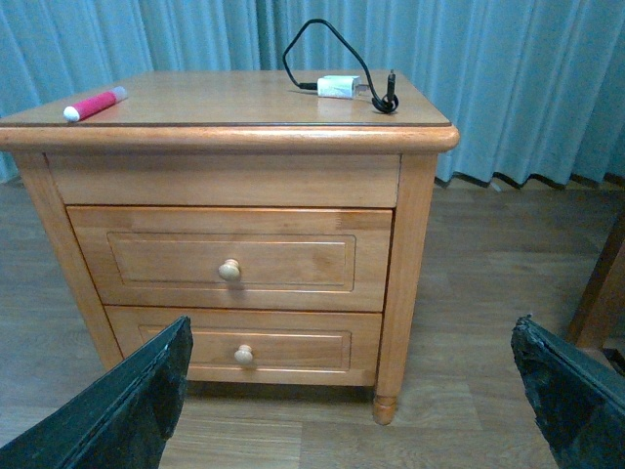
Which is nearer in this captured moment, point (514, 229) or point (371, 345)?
point (371, 345)

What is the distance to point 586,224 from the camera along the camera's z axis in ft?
3.91

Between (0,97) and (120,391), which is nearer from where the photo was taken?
(120,391)

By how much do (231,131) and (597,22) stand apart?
1.28 metres

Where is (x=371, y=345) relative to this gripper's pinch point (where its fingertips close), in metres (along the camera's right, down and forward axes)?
(0.072, 0.122, 0.431)

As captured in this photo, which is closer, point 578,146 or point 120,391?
point 120,391

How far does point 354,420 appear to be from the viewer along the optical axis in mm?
645

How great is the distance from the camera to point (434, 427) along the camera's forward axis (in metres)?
0.63

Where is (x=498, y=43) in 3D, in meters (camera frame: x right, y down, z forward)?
(0.569, -0.601, 1.182)

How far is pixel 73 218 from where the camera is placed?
446mm

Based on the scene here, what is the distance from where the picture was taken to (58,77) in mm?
1286

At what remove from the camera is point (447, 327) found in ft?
2.70

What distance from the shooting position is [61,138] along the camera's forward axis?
38.4 cm

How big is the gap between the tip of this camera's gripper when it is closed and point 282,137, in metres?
0.30

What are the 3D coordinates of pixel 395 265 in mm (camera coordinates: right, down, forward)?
(96, 30, 456)

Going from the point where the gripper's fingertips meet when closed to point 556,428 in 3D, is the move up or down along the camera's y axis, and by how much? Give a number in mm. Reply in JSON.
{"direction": "down", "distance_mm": 19}

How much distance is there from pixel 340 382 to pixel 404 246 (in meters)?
0.25

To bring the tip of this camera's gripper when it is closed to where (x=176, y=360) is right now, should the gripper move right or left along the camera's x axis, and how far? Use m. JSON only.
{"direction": "left", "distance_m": 0.039}

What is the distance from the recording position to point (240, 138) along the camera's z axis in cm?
37.6

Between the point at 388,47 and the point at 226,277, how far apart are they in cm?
106.6

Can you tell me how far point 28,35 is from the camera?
122.4 centimetres

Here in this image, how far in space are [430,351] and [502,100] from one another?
0.91 meters

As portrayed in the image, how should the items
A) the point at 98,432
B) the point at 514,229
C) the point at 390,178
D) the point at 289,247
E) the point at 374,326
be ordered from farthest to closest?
the point at 514,229
the point at 374,326
the point at 289,247
the point at 390,178
the point at 98,432

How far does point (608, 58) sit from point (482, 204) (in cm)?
54.1

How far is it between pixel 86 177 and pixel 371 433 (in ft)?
1.81

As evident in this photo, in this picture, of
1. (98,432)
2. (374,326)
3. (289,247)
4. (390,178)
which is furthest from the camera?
(374,326)

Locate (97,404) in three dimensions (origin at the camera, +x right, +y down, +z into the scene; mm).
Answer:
(-38, 29, 67)
